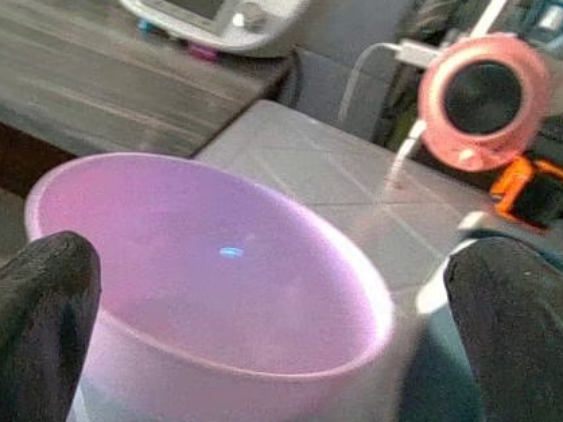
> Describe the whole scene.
A wide, open container sits between two dark gripper fingers, close to the camera. Behind it is a grey surface with a round device, a cable and an orange and black object. A white device with a screen and a knob stands on a wood-grain surface at the top left.
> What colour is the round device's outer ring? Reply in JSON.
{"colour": "pink"}
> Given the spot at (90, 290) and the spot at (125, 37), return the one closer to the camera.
spot at (90, 290)
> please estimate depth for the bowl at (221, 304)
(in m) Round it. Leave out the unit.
0.27
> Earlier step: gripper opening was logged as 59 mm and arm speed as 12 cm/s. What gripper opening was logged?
59 mm
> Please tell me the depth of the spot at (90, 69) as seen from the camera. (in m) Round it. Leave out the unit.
0.53
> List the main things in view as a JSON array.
["container", "gripper fingers", "round device with a dark centre", "cable", "orange and black object", "white device with a screen and knob", "tabletop"]
